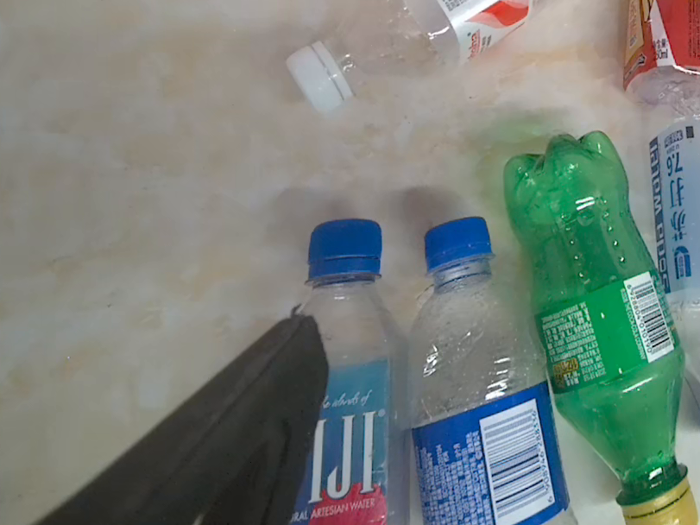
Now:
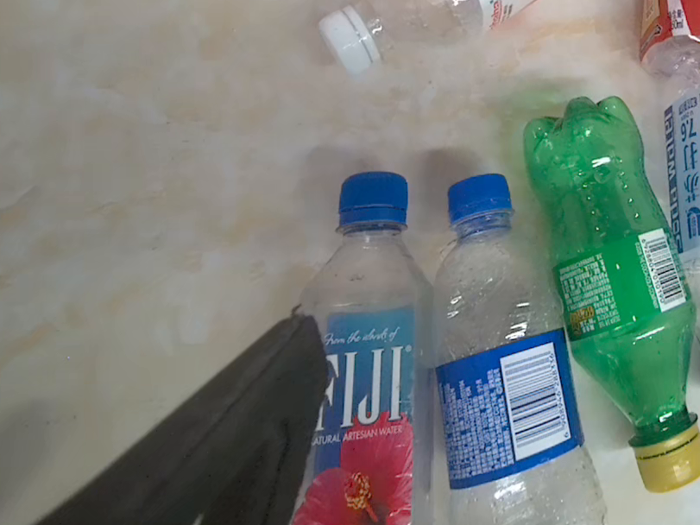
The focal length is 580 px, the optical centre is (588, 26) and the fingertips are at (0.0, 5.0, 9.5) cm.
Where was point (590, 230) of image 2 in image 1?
[574, 276]
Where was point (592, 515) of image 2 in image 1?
out of view
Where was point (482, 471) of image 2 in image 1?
out of view
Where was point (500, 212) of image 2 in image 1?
[479, 258]
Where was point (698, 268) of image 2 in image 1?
[686, 309]
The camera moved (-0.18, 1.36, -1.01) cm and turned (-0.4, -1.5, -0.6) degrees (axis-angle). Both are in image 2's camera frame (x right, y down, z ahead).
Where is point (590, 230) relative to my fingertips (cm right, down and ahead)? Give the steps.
Same point in image 1: (574, 276)
Lens distortion: small
With the camera's turn undone = (574, 276) rotated by (0.4, 1.5, 0.6) degrees = (587, 271)
Parallax in y = 271 - 230 = 41 px
Pixels from centre = 271 - 26 = 245 px
Depth = (focal length × move down - pixels from centre × move ahead) / parallax = (580 × 1.36 - 245 × (-1.01)) / 41 = (788.8 - (-247.45)) / 41 = 1036.25 / 41 = 25.3 cm
Right of the camera ≈ 0.1 cm
Down from the camera ≈ 8.4 cm
Offset = (right, down, depth) - fingertips = (0.1, 8.4, 25.3) - (0.0, 5.0, 9.5) = (0.1, 3.4, 15.8) cm
Between the fingers? no
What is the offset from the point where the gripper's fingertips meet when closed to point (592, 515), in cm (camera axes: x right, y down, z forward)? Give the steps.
Same point in image 1: out of view, so can't triangulate
Estimated depth ≈ 22.2 cm
Right of the camera ≈ 0.2 cm
Down from the camera ≈ 17.6 cm
Offset = (right, down, depth) - fingertips = (0.2, 17.6, 22.2) - (0.0, 5.0, 9.5) = (0.2, 12.6, 12.7) cm
Between the fingers? no
